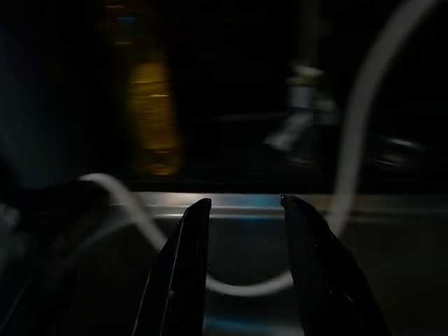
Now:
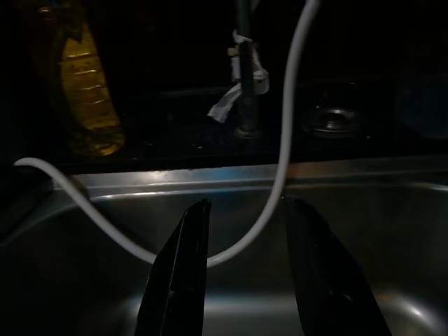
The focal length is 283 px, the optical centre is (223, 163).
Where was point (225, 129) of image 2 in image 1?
[279, 156]
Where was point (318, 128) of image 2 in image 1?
[381, 160]
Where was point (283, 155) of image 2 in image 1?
[341, 187]
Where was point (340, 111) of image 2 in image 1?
[406, 143]
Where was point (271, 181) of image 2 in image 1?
[325, 212]
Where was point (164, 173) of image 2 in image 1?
[219, 196]
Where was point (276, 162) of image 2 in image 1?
[331, 192]
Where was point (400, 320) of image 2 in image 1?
out of view
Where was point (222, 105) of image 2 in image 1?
[278, 133]
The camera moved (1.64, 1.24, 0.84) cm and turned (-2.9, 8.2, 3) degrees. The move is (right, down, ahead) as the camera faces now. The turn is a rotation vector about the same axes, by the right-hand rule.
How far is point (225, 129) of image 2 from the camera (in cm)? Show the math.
Match in image 1: (279, 156)
Lens distortion: small
Corrected for the turn = (279, 156) rotated by (2.9, -8.2, -3) degrees = (237, 140)
Parallax in x = 237 − 225 = 12 px
Pixels from centre = 237 − 223 = 14 px
Depth = (focal length × move right − pixels from centre × move ahead) ÷ parallax = (283 × 1.64 − 14 × 0.84) ÷ 12 = (464.12 − 11.76) ÷ 12 = 452.36 ÷ 12 = 37.7 cm
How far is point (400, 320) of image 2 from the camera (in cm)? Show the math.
Match in image 1: out of view, so can't triangulate
Depth ≈ 33.4 cm
